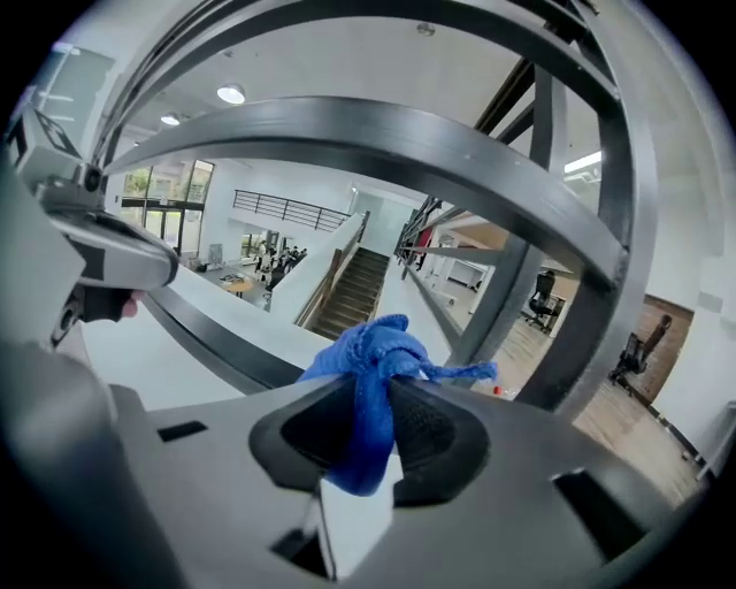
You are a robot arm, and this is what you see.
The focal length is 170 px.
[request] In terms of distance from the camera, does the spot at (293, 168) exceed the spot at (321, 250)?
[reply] Yes.
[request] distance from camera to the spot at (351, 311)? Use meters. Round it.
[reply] Around 4.5 metres.
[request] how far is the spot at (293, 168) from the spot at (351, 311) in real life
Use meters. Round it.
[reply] Around 6.4 metres.
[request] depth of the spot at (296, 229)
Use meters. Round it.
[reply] Around 6.5 metres.
